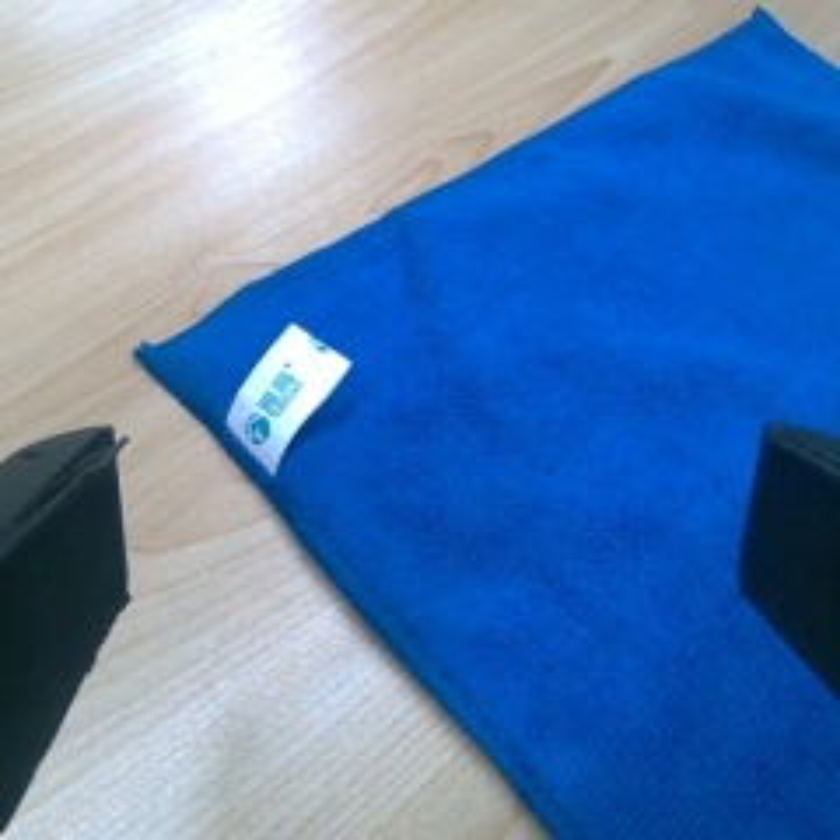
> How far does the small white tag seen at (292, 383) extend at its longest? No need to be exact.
Roughly 3 cm.
